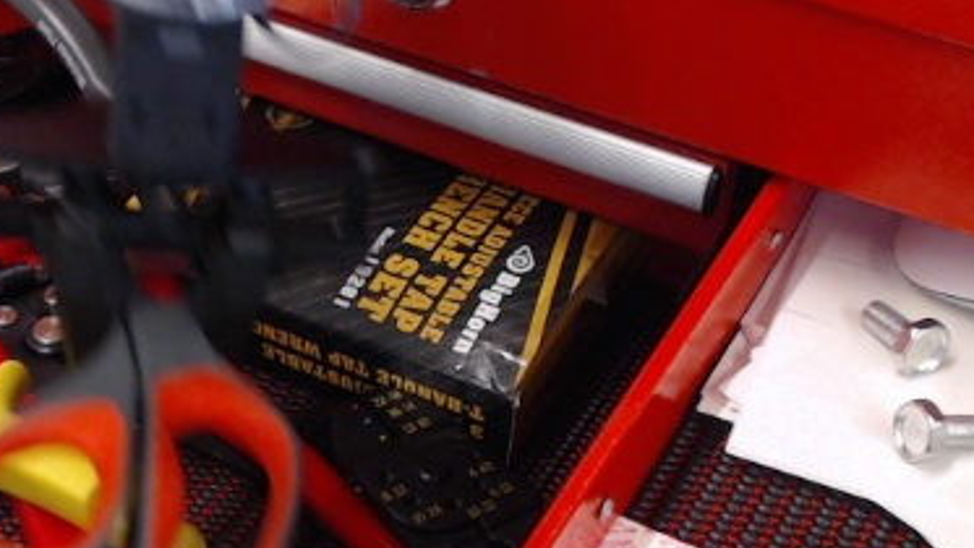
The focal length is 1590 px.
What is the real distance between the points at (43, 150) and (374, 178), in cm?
7.6
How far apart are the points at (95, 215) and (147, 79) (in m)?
0.042
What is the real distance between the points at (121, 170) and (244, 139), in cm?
3.3
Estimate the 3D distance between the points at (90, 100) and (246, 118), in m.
0.037
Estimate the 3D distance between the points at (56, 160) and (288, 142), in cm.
5.6
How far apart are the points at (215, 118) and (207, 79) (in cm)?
1.0
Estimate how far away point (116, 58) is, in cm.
34.0
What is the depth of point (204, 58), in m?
0.341
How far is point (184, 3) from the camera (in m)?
0.324
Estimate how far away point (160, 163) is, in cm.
35.6
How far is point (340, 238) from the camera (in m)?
0.380
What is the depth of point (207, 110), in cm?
34.9
